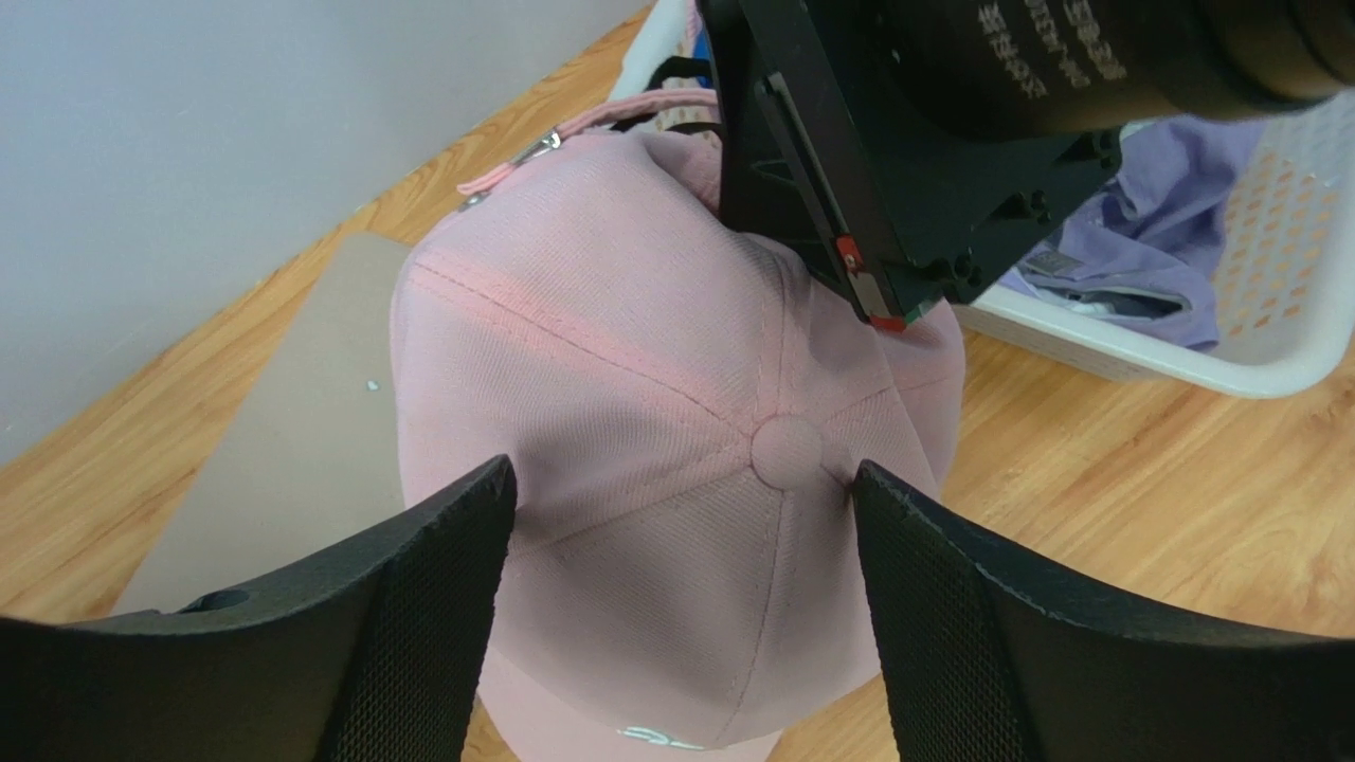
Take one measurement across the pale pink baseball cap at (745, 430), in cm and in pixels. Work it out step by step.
Actual size ~ 15.1 cm
Opposite edges: (398, 430), (957, 430)
Apparent size = 957 - 398 = 559 px
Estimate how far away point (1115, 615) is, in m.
0.070
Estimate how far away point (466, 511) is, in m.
0.115
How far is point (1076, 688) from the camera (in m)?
0.064
